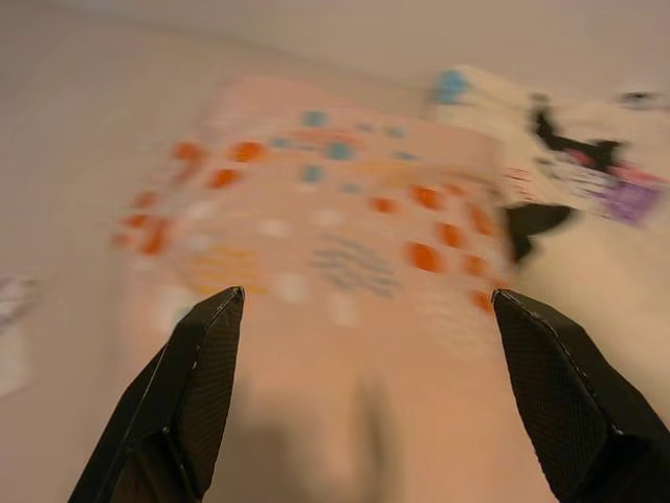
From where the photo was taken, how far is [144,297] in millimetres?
290

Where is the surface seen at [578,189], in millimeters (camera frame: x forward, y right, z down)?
(674, 384, -91)

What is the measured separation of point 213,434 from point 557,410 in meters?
0.067

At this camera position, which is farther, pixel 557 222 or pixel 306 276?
pixel 557 222

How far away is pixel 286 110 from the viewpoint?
47.5 cm

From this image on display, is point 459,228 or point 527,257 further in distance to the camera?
point 527,257

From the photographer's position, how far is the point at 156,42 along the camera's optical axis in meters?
0.838

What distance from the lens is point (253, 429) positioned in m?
0.238

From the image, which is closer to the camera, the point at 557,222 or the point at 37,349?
the point at 37,349

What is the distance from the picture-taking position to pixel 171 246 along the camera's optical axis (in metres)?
0.322

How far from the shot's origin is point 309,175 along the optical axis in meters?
0.387

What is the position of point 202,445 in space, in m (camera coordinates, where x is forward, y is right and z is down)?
(0.078, -0.024, 0.036)

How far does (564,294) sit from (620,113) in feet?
1.669

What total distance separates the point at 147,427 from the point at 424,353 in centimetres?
24.3

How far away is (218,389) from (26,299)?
420mm

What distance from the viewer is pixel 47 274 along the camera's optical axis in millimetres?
433

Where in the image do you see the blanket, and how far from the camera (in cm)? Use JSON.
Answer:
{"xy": [587, 168], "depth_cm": 72.4}

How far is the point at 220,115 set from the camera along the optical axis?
1.538ft
